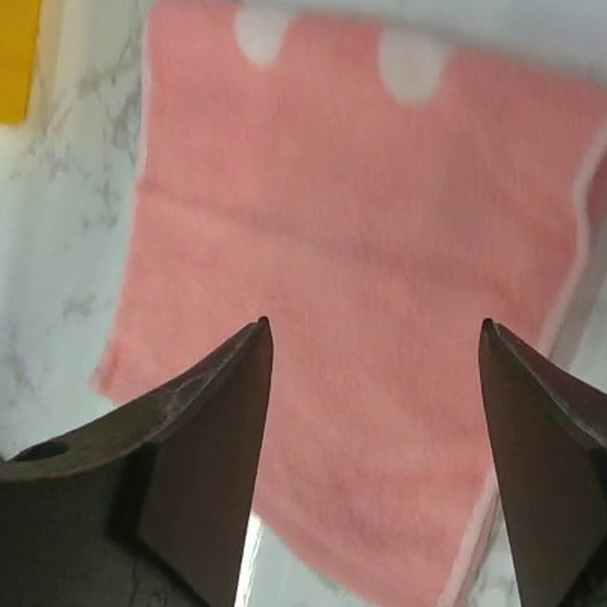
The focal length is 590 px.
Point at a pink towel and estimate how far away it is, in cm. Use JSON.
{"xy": [365, 185], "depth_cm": 24.4}
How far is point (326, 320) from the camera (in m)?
0.264
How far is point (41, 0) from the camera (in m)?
0.383
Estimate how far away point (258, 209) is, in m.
0.278
